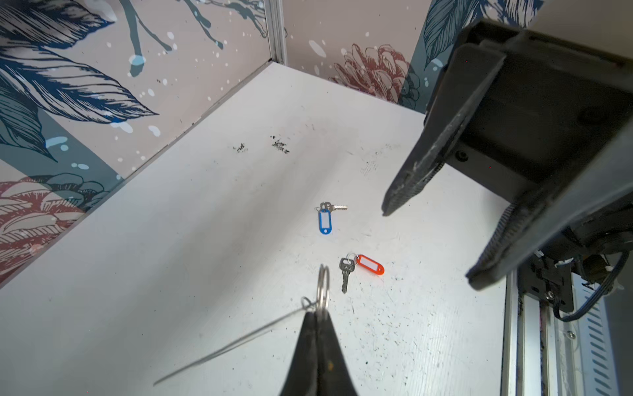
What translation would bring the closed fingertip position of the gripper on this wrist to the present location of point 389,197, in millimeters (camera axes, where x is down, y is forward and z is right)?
(-49, 1, 32)

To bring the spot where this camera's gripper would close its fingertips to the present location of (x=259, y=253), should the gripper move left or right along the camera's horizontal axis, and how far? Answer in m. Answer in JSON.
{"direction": "left", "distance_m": 0.096}

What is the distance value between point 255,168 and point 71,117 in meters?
0.318

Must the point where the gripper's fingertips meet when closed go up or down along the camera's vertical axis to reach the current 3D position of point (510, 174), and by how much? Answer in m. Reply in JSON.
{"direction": "up", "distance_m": 0.060}

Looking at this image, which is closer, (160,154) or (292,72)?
(160,154)

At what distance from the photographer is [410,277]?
370mm

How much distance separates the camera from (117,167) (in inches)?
18.60

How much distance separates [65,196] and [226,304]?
0.369 m

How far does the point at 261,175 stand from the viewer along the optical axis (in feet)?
1.566

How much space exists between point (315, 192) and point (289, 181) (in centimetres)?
5.9

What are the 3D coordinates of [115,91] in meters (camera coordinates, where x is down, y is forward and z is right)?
(-0.181, 0.427, -0.382)

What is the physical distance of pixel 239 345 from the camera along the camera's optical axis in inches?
12.46

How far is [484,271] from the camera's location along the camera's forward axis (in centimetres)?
7.7

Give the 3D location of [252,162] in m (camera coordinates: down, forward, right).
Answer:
(-0.063, 0.495, -0.138)

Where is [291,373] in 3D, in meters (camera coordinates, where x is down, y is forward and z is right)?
(0.049, 0.064, -0.007)

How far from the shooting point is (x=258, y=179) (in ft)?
1.547

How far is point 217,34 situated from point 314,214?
496 mm

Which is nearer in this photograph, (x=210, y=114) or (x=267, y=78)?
(x=210, y=114)

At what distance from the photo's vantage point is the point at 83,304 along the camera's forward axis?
0.341m

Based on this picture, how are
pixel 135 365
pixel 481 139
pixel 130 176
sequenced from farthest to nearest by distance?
pixel 130 176
pixel 135 365
pixel 481 139

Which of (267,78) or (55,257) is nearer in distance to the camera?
(55,257)

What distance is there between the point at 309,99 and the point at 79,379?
0.644 metres

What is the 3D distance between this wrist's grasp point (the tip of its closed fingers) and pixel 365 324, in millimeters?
283

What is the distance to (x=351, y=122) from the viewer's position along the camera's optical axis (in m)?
0.571

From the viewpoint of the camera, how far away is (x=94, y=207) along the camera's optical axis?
0.456 metres

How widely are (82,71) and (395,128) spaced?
62.6 cm

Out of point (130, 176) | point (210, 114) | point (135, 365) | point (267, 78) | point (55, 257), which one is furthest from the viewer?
point (267, 78)
